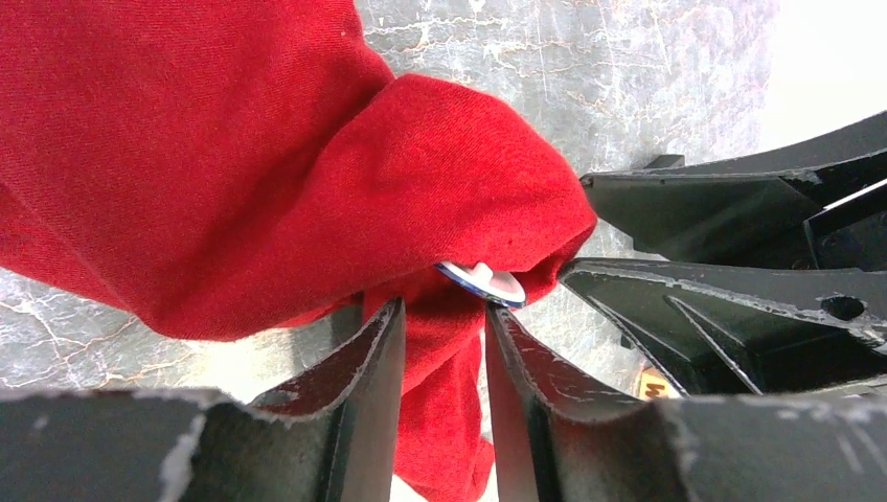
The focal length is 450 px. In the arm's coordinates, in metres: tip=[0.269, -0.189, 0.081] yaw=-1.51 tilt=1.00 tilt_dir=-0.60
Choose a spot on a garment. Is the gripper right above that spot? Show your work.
Garment: at (248, 182)
Going straight down, the gripper lands at: (421, 302)
Gap right in the image: about -0.050 m
Gap up in the image: about 0.042 m
Image right, in the arm's axes = (cos(yaw), sin(yaw)) = (cos(-1.51), sin(-1.51)) = (0.061, -0.998)
Image up, in the arm's axes = (-sin(yaw), cos(yaw)) = (0.998, 0.061)
Move = gap right * image right + gap up * image up = -0.050 * (0.061, -0.998) + 0.042 * (0.998, 0.061) = (0.039, 0.052) m
New position = tip + move = (0.269, -0.189) + (0.039, 0.052) = (0.308, -0.137) m
Distance to move = sqrt(0.039^2 + 0.052^2) = 0.065 m
Lined up (within 0.02 m)? 0.065 >= 0.02, so no
